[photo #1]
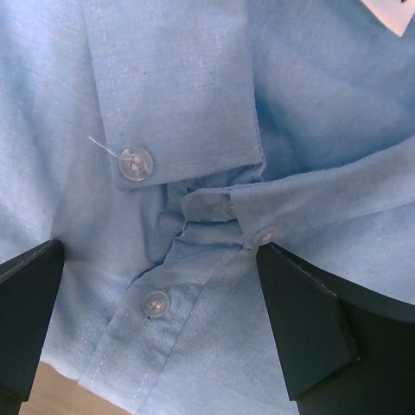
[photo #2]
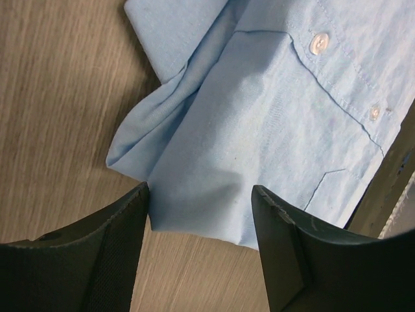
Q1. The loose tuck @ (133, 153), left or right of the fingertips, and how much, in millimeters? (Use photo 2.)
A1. That's 42 millimeters left.

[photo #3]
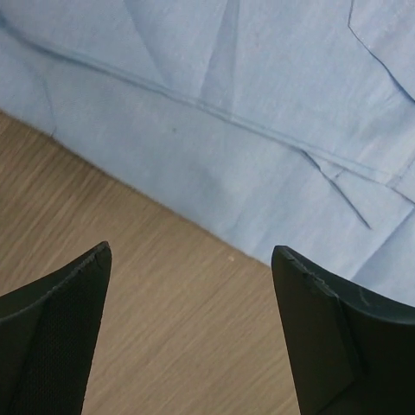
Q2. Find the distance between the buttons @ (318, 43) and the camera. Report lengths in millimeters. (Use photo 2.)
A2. Somewhere near 144 millimeters.

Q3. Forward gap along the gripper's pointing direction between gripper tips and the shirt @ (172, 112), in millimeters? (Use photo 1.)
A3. 24 millimeters or so.

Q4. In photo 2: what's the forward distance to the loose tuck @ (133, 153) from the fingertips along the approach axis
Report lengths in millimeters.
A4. 19 millimeters more.

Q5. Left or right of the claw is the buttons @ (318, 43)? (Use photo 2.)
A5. right

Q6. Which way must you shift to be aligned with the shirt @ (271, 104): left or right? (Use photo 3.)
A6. Pretty sure it's right.

